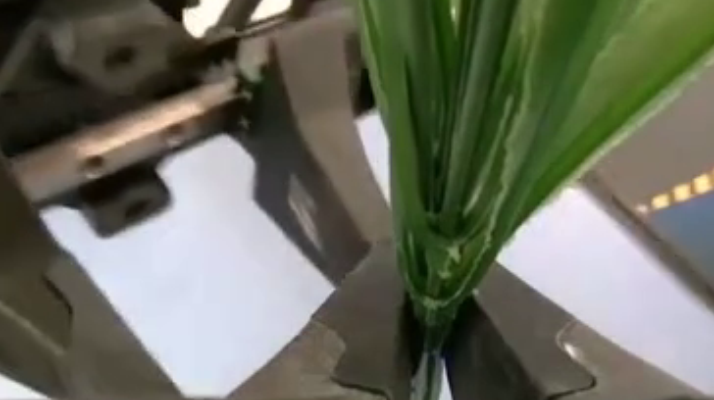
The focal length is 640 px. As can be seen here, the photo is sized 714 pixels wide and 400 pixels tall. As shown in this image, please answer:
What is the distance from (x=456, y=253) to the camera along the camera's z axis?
8.4 cm

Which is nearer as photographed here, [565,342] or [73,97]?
[565,342]

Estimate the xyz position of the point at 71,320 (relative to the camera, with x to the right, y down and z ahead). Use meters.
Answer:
(-0.051, 0.022, 0.116)

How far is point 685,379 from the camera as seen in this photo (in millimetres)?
375

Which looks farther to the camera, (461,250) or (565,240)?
(565,240)

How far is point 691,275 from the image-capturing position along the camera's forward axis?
415mm

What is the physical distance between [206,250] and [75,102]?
1.095 feet

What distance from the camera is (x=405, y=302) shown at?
8.2cm

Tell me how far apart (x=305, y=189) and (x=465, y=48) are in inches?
3.80

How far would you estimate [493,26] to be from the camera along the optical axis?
0.229 feet

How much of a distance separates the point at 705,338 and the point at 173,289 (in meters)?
0.346

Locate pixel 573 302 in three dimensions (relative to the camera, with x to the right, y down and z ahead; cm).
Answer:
(14.1, 6.6, 41.3)

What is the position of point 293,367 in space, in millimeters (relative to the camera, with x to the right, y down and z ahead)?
(-6, 17, 65)

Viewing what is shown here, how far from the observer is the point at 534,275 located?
429mm

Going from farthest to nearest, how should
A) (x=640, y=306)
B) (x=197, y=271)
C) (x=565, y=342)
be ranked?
(x=197, y=271) > (x=640, y=306) > (x=565, y=342)

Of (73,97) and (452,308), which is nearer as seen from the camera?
(452,308)

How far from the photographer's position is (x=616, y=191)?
466 millimetres

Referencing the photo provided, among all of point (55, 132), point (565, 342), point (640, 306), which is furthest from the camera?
point (640, 306)

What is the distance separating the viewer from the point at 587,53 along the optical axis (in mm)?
70

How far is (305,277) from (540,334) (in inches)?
14.95

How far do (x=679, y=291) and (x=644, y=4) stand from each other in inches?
15.38

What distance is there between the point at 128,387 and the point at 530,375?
7.8 centimetres

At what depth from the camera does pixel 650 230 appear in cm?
44.2
